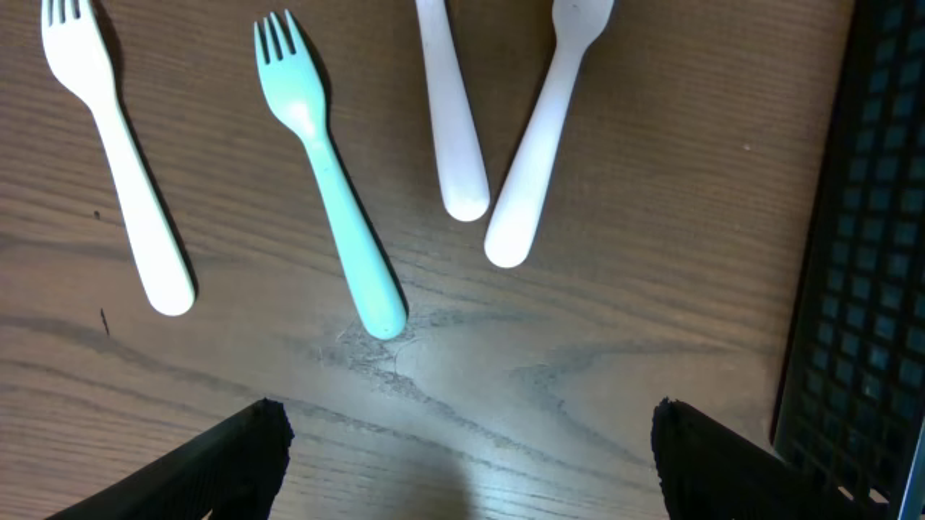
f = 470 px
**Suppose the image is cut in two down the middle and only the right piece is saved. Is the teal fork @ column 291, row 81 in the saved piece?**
no

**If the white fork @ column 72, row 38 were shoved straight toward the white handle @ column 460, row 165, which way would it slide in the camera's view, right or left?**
right

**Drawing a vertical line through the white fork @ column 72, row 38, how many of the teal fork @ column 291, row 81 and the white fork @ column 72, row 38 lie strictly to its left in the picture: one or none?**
none

